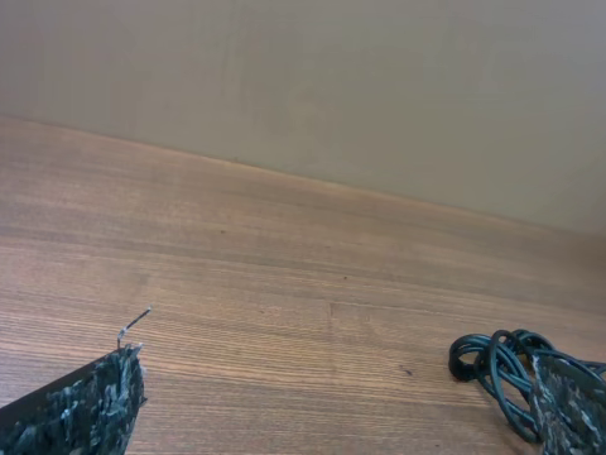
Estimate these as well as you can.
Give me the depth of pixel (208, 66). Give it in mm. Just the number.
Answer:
558
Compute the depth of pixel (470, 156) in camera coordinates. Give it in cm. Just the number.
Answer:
61.8
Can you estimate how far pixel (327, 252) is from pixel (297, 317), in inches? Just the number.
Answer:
4.6
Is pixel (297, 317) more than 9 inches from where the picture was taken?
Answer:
Yes.
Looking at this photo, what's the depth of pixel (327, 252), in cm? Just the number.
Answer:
46.3
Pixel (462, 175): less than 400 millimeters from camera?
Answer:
No.
